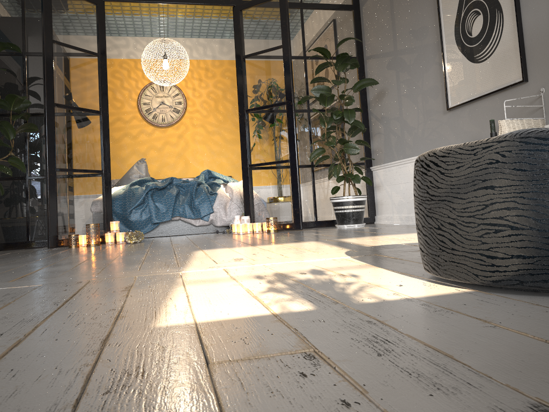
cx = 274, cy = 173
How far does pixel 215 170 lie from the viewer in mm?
7350

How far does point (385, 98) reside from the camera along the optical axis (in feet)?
15.4

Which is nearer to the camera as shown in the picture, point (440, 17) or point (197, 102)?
point (440, 17)

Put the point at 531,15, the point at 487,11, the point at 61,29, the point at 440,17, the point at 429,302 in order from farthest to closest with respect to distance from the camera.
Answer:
the point at 61,29
the point at 440,17
the point at 487,11
the point at 531,15
the point at 429,302

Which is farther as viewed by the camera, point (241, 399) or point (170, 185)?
point (170, 185)

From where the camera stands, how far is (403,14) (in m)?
4.29

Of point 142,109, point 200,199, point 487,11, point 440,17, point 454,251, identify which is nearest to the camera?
point 454,251

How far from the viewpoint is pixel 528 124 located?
9.01ft

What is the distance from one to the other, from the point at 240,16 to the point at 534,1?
2.84 metres

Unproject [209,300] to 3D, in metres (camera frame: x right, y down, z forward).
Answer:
(-0.16, 0.31, 1.15)

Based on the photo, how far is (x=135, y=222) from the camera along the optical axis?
4837mm

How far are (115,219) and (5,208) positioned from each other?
1.01 metres

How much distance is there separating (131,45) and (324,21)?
3.47m

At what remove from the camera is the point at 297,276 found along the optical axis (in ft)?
4.80

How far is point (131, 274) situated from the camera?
1.79 m

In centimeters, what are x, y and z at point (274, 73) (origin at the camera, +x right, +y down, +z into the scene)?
(0, -97, 460)

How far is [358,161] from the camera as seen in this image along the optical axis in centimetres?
504

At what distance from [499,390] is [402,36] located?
419cm

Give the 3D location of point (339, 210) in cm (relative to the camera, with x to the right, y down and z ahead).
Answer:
(61, 35, 445)

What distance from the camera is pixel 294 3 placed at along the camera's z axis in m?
5.02

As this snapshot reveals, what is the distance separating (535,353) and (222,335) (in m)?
0.48

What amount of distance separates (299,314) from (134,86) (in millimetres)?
6789

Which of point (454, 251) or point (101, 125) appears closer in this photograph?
point (454, 251)
